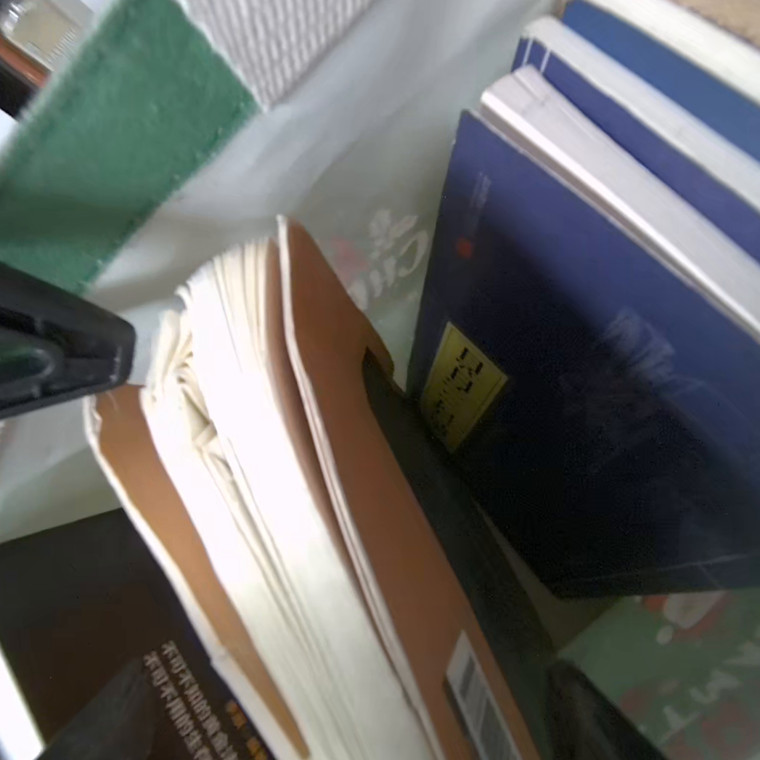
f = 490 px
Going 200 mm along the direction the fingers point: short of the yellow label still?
Nope

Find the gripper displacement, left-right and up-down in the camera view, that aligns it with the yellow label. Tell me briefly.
That's 46 mm to the right and 3 mm up.

